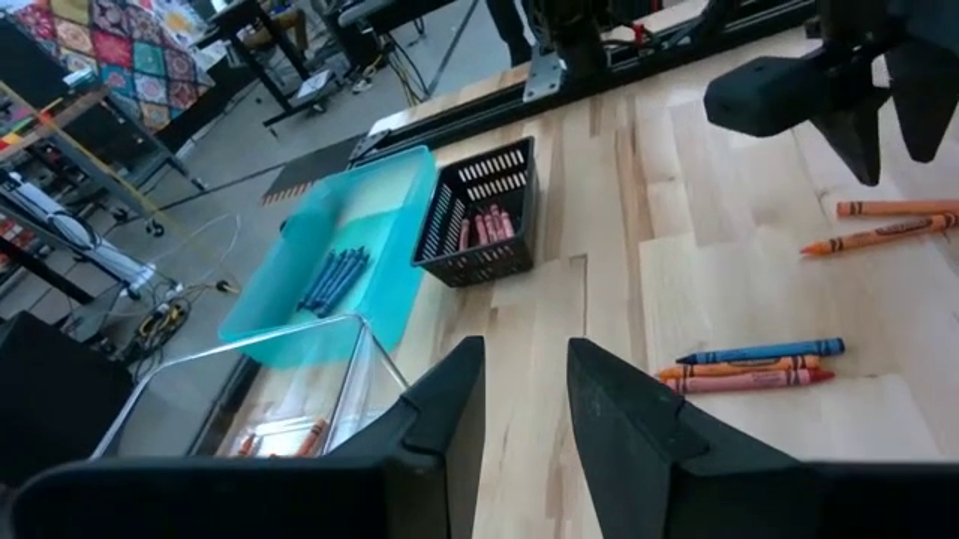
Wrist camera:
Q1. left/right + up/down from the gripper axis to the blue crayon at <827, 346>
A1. right: 18.8 centimeters, down: 7.9 centimeters

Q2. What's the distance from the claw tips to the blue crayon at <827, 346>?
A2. 25.4 centimeters

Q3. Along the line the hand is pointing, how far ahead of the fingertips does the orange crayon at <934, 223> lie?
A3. 19.7 centimeters

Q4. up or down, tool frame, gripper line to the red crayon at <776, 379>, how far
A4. down: 9.7 centimeters

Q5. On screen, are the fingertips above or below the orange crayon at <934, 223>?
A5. below

